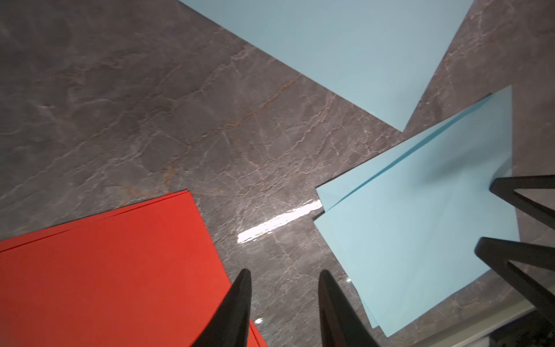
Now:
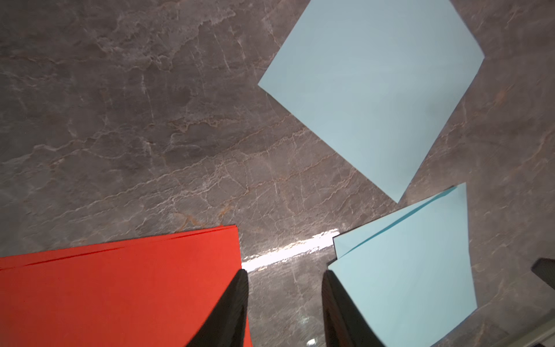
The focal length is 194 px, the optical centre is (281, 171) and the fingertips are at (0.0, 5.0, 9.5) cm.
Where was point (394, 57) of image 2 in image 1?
out of view
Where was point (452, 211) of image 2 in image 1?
[487, 130]
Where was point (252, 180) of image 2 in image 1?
[192, 132]
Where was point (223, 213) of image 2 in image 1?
[169, 178]
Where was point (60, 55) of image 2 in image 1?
out of view
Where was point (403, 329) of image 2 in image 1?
[415, 284]
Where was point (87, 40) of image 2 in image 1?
out of view
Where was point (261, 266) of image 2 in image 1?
[232, 230]
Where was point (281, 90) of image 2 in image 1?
out of view
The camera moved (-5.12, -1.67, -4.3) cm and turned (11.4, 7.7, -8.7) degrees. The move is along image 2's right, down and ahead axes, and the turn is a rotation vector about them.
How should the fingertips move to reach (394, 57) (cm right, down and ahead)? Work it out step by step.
Match in image 1: out of view, so can't triangulate
Depth by eye ≈ 19.1 cm
Right of the camera ≈ 11.1 cm
Down from the camera ≈ -10.5 cm
Offset = (right, down, depth) − fingertips = (11.1, -10.5, 19.1) − (0.0, 5.0, 9.5) = (11.1, -15.5, 9.6) cm
Between the fingers? no
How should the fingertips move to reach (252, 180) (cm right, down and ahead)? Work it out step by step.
Match in image 1: (192, 132)
Lens distortion: small
With the camera's turn undone = (192, 132) rotated by (-11.4, -7.7, 8.7) degrees = (166, 154)
Shift in x = 166 − 252 = -86 px
Pixels from centre = 166 − 281 = -115 px
Depth = (focal length × move right − pixels from centre × move ahead) / shift = (194 × (-5.12) − (-115) × (-4.3)) / (-86) = (-993.28 − 494.5) / (-86) = -1487.78 / (-86) = 17.3 cm
Right of the camera ≈ -2.7 cm
Down from the camera ≈ 0.7 cm
Offset = (right, down, depth) − fingertips = (-2.7, 0.7, 17.3) − (0.0, 5.0, 9.5) = (-2.7, -4.3, 7.8) cm
Between the fingers? no
